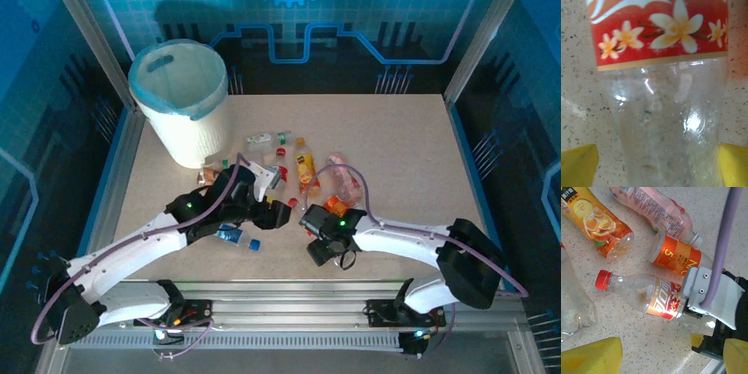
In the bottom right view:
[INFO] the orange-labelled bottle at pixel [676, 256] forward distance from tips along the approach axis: 21.4 centimeters
